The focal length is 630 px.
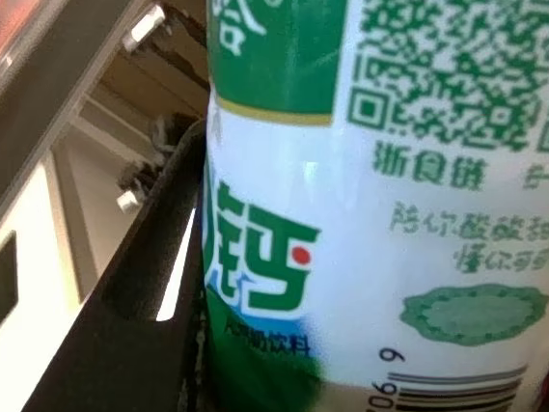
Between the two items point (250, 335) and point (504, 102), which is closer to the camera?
point (504, 102)

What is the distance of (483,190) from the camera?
0.203 feet

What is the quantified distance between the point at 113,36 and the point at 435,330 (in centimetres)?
19.2

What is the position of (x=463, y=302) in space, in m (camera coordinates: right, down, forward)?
(0.021, 0.011, 0.070)

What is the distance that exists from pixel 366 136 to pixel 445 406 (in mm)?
38

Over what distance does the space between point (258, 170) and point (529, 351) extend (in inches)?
1.59

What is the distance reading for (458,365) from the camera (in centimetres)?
7.5

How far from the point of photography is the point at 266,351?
8.1 centimetres

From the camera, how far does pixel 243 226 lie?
0.07 m

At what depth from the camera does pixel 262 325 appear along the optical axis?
0.08 meters

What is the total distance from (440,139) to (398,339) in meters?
0.03

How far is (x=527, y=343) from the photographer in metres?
0.08

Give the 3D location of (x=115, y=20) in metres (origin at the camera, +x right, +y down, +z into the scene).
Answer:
(-0.058, -0.069, 0.230)

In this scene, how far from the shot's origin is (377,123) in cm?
6.0

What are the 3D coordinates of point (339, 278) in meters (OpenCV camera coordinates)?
(0.007, 0.008, 0.070)

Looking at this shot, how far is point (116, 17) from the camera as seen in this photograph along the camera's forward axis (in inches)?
9.03

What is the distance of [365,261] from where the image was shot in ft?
0.22

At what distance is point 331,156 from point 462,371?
32 mm

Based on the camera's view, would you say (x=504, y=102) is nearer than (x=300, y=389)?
Yes
